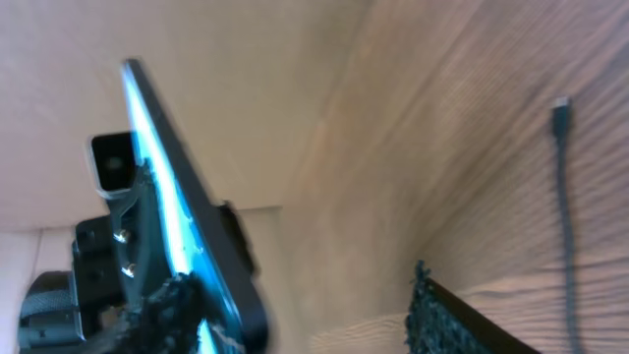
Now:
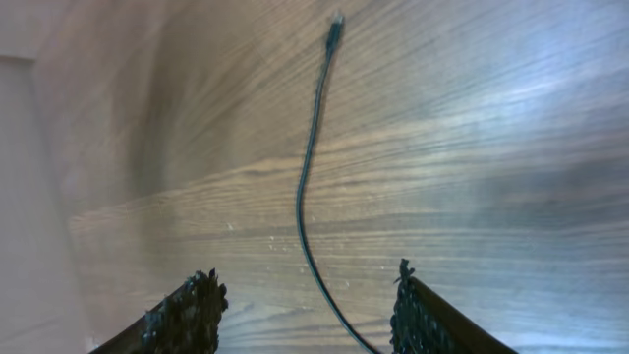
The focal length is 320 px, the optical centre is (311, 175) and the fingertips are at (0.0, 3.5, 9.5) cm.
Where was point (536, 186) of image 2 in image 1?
out of view
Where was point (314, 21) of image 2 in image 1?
[525, 112]
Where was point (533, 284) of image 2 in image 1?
out of view
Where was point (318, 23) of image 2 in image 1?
[532, 112]
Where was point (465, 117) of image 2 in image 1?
out of view
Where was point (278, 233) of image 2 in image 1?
out of view
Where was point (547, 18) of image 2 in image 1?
out of view
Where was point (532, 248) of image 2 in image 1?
out of view
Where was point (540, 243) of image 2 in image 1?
out of view
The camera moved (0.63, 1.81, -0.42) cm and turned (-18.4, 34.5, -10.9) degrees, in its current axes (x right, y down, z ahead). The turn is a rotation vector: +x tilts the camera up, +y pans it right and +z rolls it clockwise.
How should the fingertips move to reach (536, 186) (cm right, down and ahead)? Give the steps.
Same point in image 1: out of view, so can't triangulate
Depth ≈ 20.4 cm
Right of the camera ≈ 14.5 cm
Down from the camera ≈ 0.7 cm
Offset = (right, down, depth) - fingertips = (14.5, 0.7, 20.4) - (0.0, 3.5, 9.5) = (14.5, -2.8, 10.9) cm
If I closed now, would that point be between the fingertips? no
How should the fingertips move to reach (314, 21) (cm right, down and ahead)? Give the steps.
Same point in image 1: (525, 112)
Lens distortion: small, but the shift is too small to rely on once the turn is undone
Depth ≈ 28.2 cm
Right of the camera = (x - centre x) * depth / focal length = (314 - 311) * 28.2 / 320 = 0.3 cm
Down from the camera = (y - centre y) * depth / focal length = (21 - 175) * 28.2 / 320 = -13.6 cm
Offset = (right, down, depth) - fingertips = (0.3, -13.6, 28.2) - (0.0, 3.5, 9.5) = (0.3, -17.1, 18.7) cm
If I closed now, would that point be between the fingertips? no
